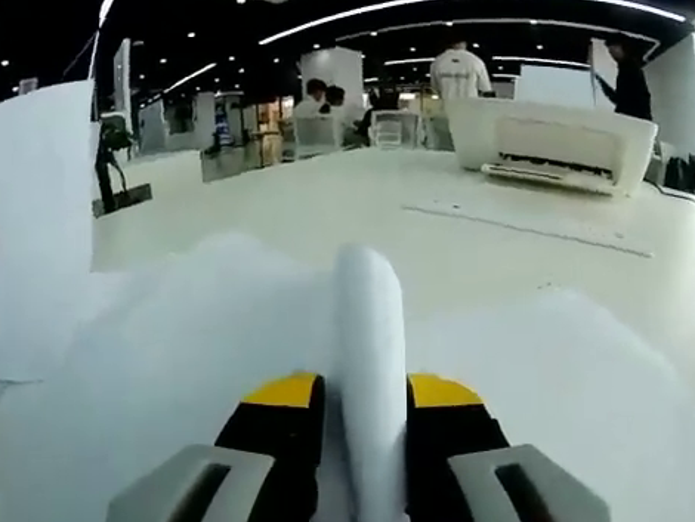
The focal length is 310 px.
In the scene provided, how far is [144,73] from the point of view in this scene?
419.3 cm

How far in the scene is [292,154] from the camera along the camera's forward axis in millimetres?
3129

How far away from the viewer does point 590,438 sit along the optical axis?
3.16 inches

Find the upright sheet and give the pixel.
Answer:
(28,224)

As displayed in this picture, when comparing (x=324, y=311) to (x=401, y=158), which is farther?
(x=401, y=158)

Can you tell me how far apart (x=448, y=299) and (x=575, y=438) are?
11.7 cm

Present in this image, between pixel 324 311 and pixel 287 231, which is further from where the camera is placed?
pixel 287 231

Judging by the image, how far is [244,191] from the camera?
0.500 meters

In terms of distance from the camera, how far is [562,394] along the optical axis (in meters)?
0.106

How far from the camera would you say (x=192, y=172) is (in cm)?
178.5

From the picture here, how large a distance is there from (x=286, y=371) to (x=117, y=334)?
0.403 feet

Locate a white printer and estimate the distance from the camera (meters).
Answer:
(555, 142), 0.463 meters

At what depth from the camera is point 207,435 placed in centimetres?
10.5

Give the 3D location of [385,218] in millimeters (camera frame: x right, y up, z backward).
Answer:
(41, 46, -332)

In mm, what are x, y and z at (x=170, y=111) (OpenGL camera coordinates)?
(-3181, 2563, -4422)

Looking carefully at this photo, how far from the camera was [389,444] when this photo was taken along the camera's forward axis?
0.265 ft

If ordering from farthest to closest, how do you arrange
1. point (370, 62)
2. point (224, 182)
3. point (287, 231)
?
point (370, 62)
point (224, 182)
point (287, 231)

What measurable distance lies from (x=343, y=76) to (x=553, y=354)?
612.7cm

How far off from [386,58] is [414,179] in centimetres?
577.4
